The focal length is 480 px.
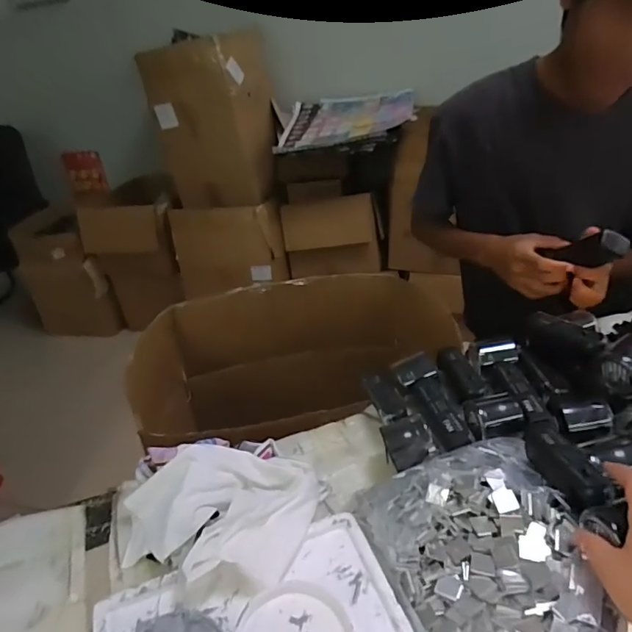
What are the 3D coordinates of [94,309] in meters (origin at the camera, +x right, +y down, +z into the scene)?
(-1.006, -0.032, 2.175)

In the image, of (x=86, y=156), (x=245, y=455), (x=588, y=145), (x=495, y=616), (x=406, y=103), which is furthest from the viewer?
(x=86, y=156)

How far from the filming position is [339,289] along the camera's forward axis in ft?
3.615

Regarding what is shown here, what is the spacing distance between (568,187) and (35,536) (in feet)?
2.953

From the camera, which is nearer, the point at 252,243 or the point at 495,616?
the point at 495,616

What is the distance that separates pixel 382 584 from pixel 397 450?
5.79 inches

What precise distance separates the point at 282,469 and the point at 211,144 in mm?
1495

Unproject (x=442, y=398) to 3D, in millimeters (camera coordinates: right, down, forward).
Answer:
(155, 101, 588)

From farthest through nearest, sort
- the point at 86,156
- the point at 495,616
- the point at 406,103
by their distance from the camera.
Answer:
1. the point at 86,156
2. the point at 406,103
3. the point at 495,616

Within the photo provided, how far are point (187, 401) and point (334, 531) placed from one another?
755mm

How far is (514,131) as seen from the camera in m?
0.776

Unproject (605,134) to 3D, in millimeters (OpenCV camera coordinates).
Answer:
(467, -292, 772)

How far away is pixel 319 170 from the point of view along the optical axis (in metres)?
1.803

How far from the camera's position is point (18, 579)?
0.480 m

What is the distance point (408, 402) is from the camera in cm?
63.5

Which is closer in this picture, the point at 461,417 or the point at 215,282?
the point at 461,417

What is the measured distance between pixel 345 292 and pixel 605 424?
653 millimetres

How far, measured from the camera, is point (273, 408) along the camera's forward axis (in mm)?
1285

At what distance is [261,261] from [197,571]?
4.809 feet

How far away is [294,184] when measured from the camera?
1.909m

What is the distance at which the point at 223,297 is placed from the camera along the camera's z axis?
1.068 meters

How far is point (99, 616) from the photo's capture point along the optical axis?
0.425 meters

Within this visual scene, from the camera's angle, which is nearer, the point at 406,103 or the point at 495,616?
the point at 495,616
